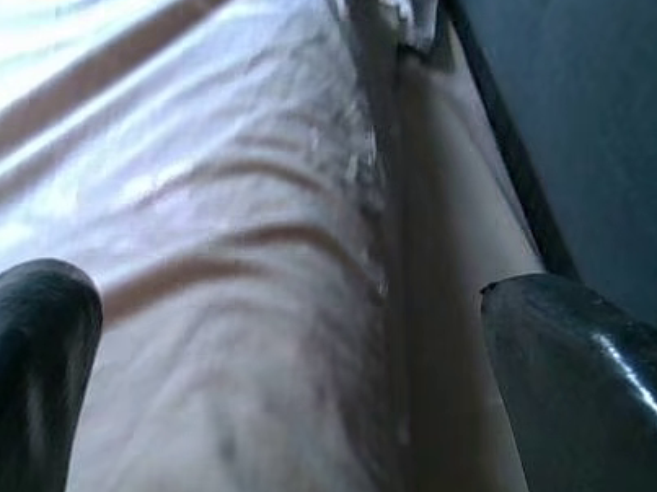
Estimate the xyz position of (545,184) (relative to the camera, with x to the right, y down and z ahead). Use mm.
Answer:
(160, -45, 496)

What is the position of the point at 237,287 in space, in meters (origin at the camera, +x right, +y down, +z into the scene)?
(-0.040, 0.018, 0.284)

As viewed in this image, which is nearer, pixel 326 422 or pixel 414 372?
pixel 326 422

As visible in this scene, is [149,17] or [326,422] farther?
[149,17]

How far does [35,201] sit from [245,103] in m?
0.139

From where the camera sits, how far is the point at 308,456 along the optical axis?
22.4 cm

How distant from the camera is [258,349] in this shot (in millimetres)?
257

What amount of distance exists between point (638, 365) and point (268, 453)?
16.9 centimetres

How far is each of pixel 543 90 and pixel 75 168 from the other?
33.9 cm

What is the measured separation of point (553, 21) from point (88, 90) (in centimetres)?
33.0

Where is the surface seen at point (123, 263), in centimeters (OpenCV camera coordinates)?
(-9.7, 0.8, 30.2)

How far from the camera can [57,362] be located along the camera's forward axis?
0.258 feet

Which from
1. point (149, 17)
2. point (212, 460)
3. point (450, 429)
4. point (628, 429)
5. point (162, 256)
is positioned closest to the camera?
point (628, 429)

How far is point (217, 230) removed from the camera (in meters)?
0.315

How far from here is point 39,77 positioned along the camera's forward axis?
18.03 inches

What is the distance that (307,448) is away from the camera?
22.7 cm

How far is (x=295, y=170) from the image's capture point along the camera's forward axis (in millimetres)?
356

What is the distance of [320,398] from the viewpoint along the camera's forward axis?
247 millimetres

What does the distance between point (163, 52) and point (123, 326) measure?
26.6 cm

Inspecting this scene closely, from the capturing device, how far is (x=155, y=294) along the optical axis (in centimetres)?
28.3

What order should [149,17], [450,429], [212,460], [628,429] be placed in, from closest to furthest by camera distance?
[628,429] → [212,460] → [450,429] → [149,17]

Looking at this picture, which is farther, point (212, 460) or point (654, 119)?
point (654, 119)

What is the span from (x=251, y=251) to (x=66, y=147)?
6.44 inches
